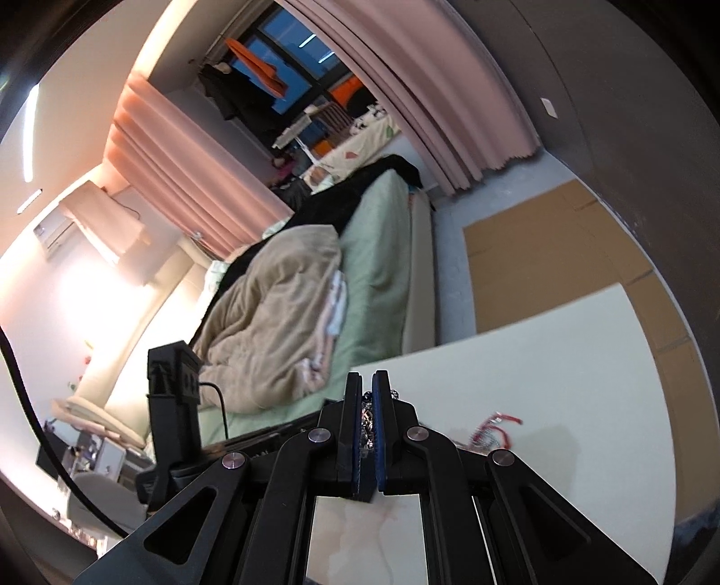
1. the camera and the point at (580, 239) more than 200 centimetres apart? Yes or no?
no
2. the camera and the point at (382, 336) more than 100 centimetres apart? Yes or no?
no
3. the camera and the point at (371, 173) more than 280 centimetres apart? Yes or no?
no
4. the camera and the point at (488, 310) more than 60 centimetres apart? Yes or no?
yes
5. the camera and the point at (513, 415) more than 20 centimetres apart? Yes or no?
yes
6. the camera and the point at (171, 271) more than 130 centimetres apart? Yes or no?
yes
